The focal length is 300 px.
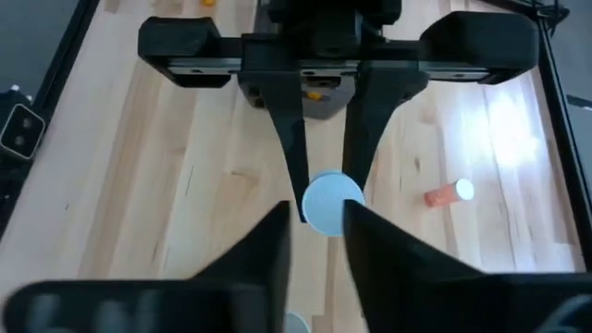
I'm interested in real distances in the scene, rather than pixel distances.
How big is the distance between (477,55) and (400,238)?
10.2cm

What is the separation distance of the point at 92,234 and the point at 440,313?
1.086ft

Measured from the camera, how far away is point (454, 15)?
0.134 meters

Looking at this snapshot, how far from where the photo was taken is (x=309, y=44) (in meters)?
0.138

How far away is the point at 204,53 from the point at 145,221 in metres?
0.230

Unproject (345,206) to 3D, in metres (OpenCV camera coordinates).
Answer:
(0.017, 0.015, 0.104)

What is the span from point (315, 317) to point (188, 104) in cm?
28.3

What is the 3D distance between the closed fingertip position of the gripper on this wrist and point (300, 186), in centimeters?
4.1

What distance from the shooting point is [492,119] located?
1.597 ft

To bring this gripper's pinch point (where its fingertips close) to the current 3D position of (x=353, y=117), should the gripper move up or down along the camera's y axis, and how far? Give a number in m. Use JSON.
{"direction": "up", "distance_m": 0.043}

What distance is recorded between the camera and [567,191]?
477 mm

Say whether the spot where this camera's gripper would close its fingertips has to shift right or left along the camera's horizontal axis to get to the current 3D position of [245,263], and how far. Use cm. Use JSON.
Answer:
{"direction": "left", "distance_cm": 2.1}

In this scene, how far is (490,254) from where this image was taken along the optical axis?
0.403m

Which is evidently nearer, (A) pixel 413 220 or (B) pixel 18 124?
(B) pixel 18 124

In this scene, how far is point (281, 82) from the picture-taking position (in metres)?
0.138

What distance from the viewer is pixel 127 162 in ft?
1.052

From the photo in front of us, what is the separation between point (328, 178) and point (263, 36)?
0.072 metres

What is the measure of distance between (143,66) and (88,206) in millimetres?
174

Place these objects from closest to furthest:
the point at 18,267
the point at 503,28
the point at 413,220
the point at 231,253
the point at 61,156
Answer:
the point at 231,253 → the point at 503,28 → the point at 18,267 → the point at 61,156 → the point at 413,220

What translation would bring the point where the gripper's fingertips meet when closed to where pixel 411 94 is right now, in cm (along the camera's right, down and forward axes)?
(4.6, -5.2, 3.6)

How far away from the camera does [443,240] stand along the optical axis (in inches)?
15.44

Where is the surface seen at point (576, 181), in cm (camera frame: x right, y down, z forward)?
(44.5, 2.7, 47.0)

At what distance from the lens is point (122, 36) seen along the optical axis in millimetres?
365

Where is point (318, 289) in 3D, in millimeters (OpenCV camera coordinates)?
(26, 138, 331)

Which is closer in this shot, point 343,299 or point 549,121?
point 343,299

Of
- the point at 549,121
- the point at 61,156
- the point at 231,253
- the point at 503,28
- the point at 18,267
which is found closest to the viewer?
the point at 231,253
